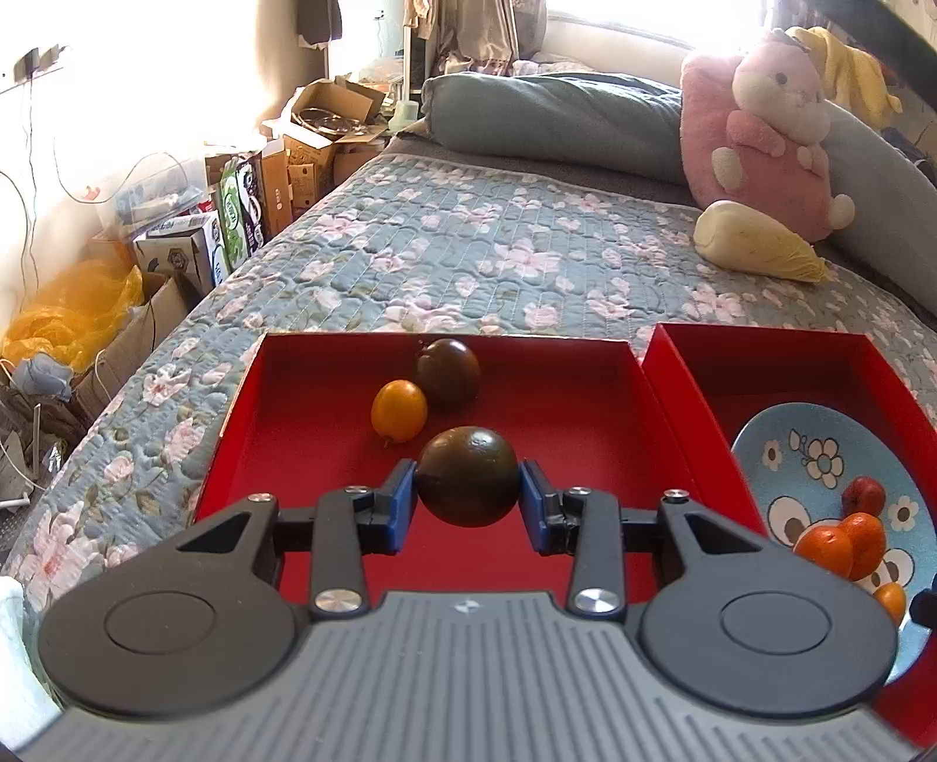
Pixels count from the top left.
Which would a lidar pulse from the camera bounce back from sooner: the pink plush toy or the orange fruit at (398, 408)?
the orange fruit
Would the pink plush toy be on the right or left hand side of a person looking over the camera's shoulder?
right
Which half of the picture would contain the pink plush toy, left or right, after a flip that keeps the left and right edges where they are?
right
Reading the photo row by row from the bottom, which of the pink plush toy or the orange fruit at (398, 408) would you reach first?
the orange fruit
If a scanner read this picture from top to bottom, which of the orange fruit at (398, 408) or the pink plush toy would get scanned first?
the pink plush toy
